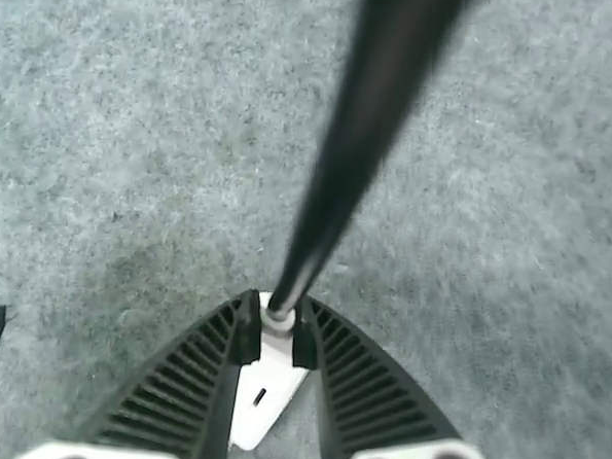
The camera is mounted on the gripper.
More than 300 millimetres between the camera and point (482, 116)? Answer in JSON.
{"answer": false}

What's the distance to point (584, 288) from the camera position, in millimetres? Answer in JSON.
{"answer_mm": 185}

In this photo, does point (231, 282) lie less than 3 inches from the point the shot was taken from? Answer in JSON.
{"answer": false}

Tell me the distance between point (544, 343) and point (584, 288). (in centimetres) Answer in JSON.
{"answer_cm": 2.7}

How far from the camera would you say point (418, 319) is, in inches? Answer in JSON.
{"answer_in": 7.5}

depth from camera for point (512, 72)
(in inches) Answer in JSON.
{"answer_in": 8.3}

